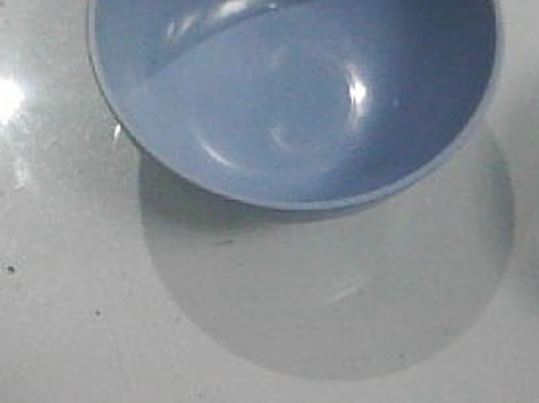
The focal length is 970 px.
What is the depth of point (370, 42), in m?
0.362
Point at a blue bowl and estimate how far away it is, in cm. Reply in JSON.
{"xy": [293, 16], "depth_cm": 36.9}
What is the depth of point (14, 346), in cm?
33.1
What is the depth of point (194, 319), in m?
0.334
